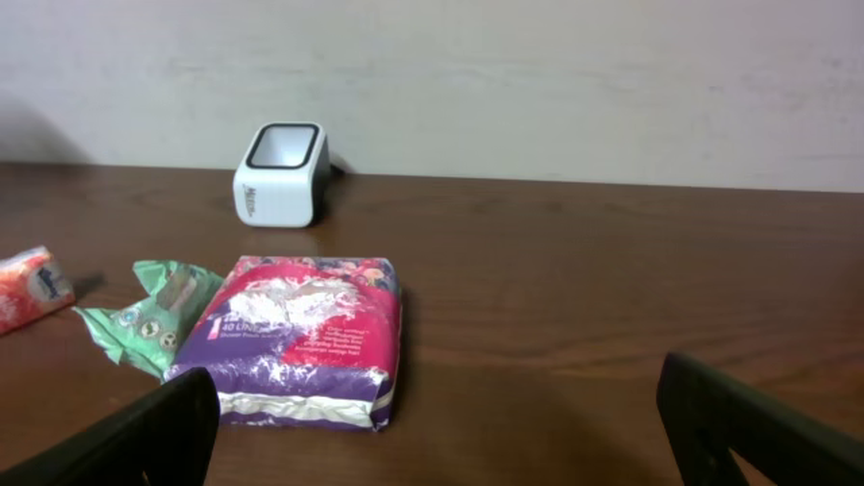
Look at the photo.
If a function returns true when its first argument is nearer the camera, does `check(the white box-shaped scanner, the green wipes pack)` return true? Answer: no
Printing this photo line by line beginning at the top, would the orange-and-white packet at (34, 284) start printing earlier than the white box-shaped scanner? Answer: no
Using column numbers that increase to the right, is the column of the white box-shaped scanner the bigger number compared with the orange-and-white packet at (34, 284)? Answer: yes
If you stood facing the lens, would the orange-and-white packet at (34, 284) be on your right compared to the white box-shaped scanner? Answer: yes
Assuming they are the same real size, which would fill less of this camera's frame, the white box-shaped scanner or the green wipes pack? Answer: the white box-shaped scanner
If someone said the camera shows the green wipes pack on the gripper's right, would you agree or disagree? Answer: disagree
